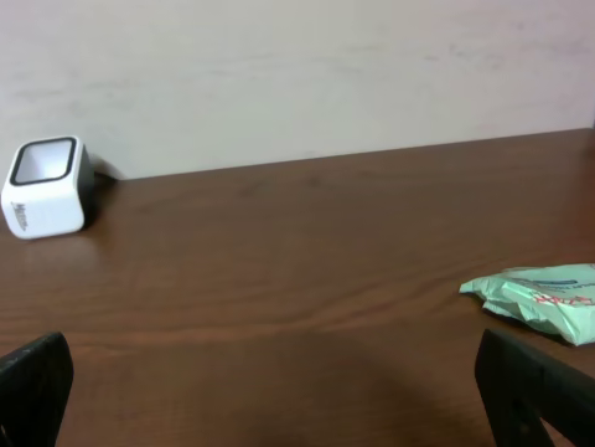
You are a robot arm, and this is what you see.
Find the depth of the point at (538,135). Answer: Roughly 25.5 in.
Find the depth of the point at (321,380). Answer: Roughly 11.1 in.
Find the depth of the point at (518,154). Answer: Roughly 23.2 in.
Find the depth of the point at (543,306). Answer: Roughly 11.7 in.
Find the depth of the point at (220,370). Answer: Roughly 11.5 in.
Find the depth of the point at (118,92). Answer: Roughly 21.1 in.
